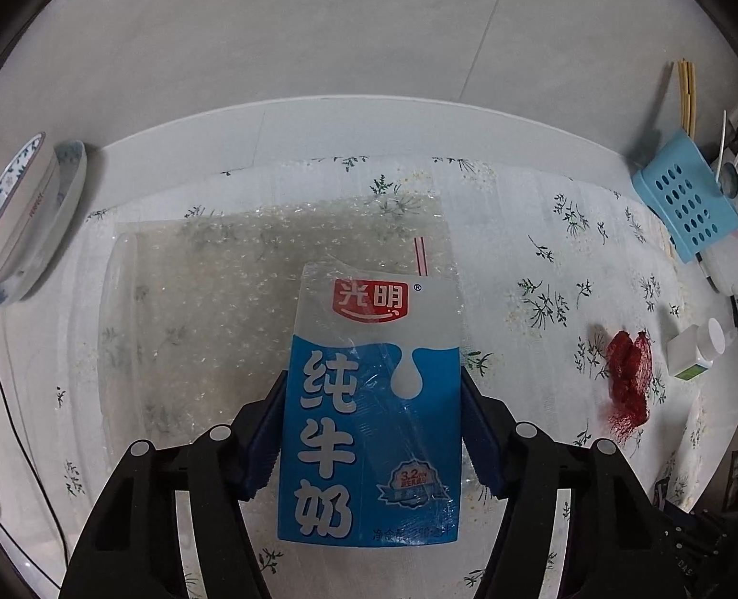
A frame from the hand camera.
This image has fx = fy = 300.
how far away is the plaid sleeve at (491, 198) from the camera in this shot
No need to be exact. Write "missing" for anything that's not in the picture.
missing
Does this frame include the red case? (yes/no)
No
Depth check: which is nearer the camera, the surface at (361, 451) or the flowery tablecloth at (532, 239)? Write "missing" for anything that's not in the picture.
The surface at (361, 451)
